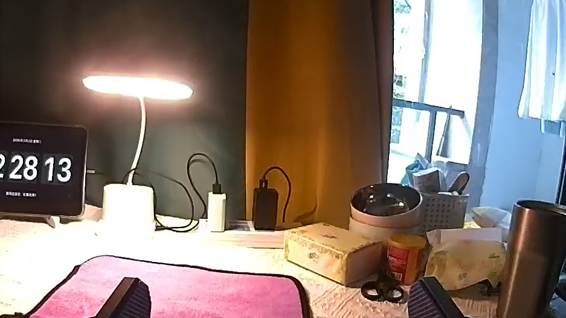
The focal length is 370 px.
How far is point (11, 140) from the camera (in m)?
0.56
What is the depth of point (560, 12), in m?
1.39
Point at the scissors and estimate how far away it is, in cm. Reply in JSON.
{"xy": [382, 289], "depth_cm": 47.4}
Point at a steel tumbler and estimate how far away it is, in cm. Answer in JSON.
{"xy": [540, 233], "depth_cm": 34.2}
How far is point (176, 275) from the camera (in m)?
0.47
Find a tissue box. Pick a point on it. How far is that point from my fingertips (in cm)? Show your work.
Where the fingertips would meet: at (283, 279), depth ≈ 12.9 cm
Tissue box: at (345, 257), depth ≈ 48.3 cm
Ahead = object depth - fingertip depth = 48.3 - 12.9 = 35.4 cm
Right of the fingertips ≈ 8.6 cm
Down from the fingertips ≈ 7.0 cm
Straight-line distance = √(ahead² + right² + down²) = √(35.4² + 8.6² + 7.0²) = 37.1 cm
